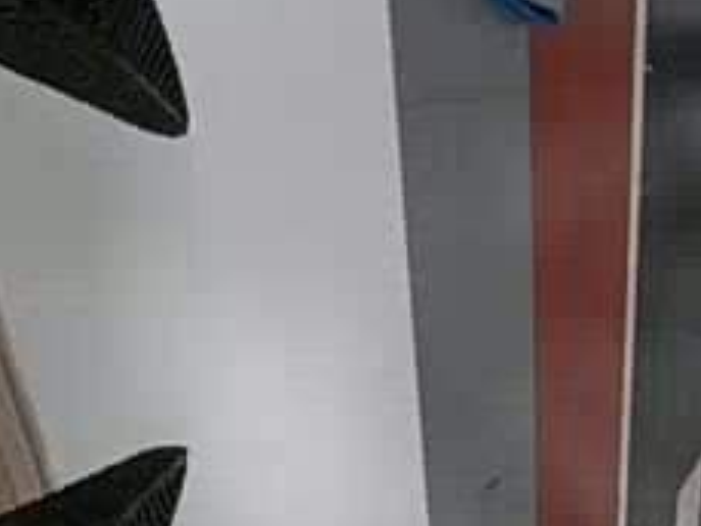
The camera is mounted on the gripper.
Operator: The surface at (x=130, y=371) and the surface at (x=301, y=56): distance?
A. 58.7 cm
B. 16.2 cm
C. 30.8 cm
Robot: B.
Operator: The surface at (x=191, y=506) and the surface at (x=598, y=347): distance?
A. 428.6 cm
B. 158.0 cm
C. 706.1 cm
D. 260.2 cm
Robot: D.
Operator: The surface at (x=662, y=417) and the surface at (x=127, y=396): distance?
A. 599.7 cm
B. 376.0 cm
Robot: B.
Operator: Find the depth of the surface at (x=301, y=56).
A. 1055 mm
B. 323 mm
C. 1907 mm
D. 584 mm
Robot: B.
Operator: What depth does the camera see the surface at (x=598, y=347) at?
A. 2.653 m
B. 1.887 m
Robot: A.
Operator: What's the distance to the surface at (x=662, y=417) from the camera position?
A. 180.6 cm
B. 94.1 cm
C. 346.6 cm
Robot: C.
